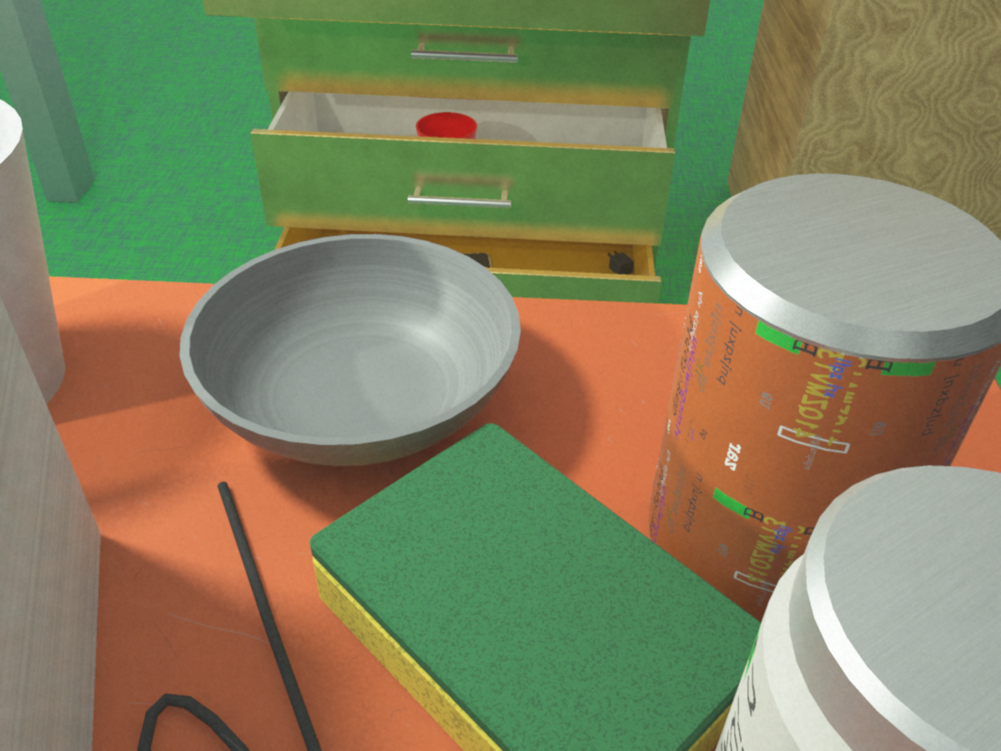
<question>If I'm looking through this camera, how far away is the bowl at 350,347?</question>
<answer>Roughly 34.7 cm.</answer>
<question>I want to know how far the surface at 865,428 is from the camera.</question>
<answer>The depth is 20.1 cm.</answer>
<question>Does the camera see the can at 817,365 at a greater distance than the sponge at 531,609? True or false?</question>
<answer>False</answer>
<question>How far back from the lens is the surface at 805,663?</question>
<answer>It's 13.0 cm away.</answer>
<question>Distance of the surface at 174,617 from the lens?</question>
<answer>That's 26.1 cm.</answer>
